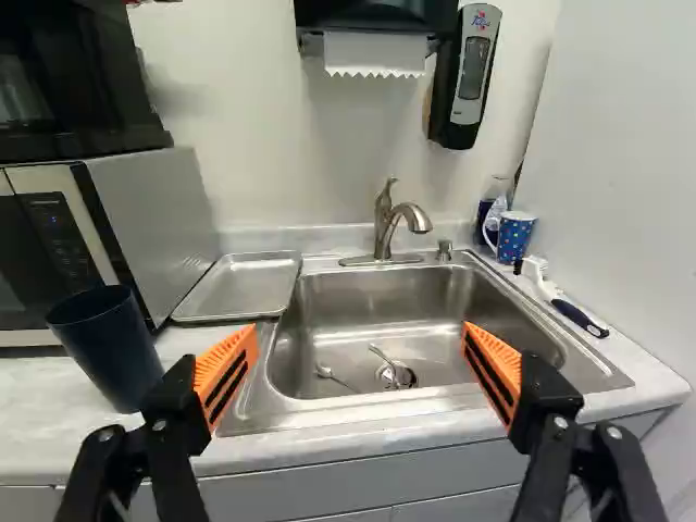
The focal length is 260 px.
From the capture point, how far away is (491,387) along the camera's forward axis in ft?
0.468

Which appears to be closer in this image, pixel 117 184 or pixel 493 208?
pixel 117 184

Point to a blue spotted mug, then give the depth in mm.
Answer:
[516, 234], 729 mm

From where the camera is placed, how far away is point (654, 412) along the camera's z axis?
41.0 centimetres

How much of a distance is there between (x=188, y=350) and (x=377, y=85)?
764mm

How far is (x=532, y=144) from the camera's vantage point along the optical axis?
718 mm

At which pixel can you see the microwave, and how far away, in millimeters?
(163, 223), 510 millimeters

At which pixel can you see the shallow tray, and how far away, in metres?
[240, 289], 0.669 metres

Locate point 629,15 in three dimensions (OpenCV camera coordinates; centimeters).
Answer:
(49.1, -47.1, 43.2)

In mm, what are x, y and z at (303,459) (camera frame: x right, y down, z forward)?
(-74, 250, 350)

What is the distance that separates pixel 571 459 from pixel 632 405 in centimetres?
47.2

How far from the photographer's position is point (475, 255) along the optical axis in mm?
834

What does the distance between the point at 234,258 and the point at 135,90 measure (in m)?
0.438

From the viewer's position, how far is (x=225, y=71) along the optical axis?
2.048 ft

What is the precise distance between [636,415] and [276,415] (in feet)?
1.860

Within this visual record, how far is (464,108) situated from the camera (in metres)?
0.633

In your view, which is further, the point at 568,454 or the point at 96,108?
the point at 96,108

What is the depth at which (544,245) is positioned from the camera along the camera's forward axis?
27.81 inches

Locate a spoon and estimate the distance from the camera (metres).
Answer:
(324, 373), 0.680 metres

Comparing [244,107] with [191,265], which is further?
[244,107]

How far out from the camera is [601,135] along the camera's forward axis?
52.1 centimetres

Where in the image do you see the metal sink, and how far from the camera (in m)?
[353,300], 0.784 m

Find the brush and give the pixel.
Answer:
(560, 296)
